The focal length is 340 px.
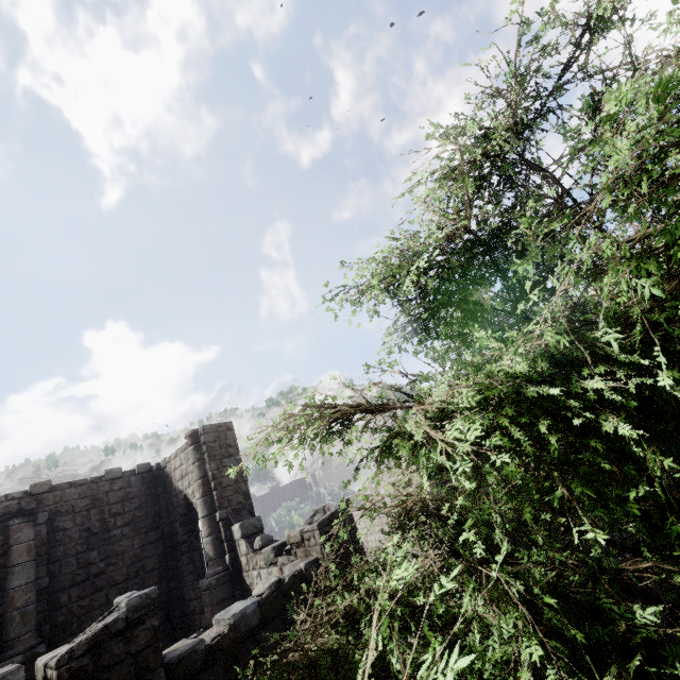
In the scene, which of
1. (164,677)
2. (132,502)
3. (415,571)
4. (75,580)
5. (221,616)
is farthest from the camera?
(132,502)

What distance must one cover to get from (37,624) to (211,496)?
20.7 ft

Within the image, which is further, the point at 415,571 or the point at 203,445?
the point at 203,445

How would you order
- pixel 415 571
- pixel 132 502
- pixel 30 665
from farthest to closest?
pixel 132 502 → pixel 30 665 → pixel 415 571

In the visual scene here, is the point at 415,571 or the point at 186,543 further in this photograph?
the point at 186,543

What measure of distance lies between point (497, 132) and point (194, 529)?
1630 cm

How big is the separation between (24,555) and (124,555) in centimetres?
318

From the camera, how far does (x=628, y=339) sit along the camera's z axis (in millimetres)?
2367

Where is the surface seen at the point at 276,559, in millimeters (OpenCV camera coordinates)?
(-1816, 6302, 9766)

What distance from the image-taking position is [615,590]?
369 centimetres

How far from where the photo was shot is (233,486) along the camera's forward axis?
12273mm

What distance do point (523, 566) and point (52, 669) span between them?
647cm

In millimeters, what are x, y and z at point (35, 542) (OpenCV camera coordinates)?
(-10289, 6841, 11492)

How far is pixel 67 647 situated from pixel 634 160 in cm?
964

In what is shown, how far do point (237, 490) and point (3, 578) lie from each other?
740 centimetres

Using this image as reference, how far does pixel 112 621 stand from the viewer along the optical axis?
17.1 feet

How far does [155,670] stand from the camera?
5273 mm

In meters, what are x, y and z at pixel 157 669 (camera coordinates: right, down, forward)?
(-2.84, 5.14, 5.29)

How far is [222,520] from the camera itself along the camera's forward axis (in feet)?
37.5

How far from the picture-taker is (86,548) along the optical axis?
12594mm

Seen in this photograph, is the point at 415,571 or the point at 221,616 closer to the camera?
the point at 415,571

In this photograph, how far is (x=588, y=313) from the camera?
2768 millimetres

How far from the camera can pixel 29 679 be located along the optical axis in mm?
9852
